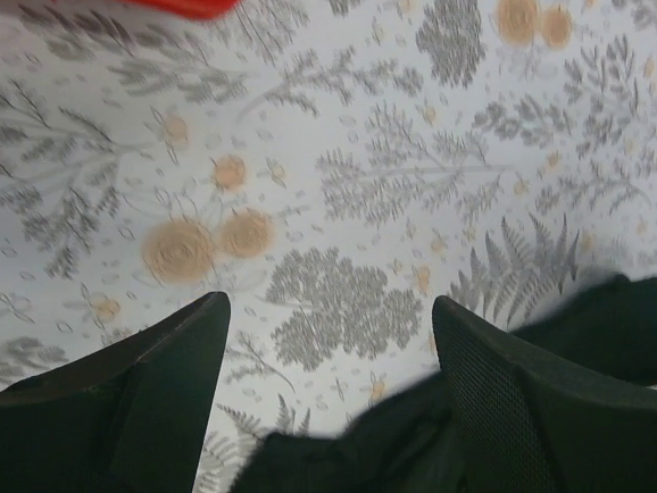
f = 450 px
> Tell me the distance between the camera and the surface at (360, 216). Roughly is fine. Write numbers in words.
thirty-one centimetres
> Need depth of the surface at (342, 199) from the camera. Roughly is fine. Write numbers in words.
thirty centimetres
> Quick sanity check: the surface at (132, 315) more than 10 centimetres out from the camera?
yep
